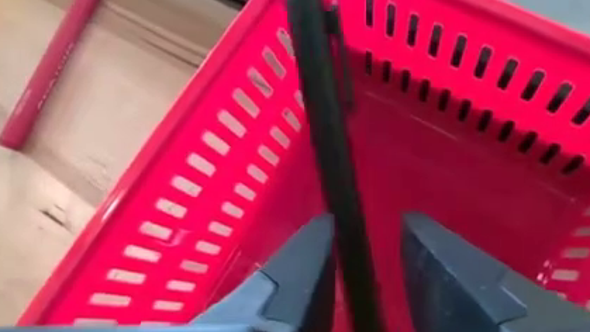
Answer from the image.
Against the thin dark pen seen at [321, 110], is the red crayon seen at [49, 58] farther from or nearer to the camera? Reply farther or closer. Farther.
Moving the red bin seen at [506, 180] toward the red crayon seen at [49, 58]: up or down, as seen in the picture? Up.
Getting the thin dark pen seen at [321, 110] to the red crayon seen at [49, 58] means moving it which way on screen, right or left? Left.
Which horizontal direction in the frame should the gripper slide to get away from the red bin seen at [506, 180]? Left.
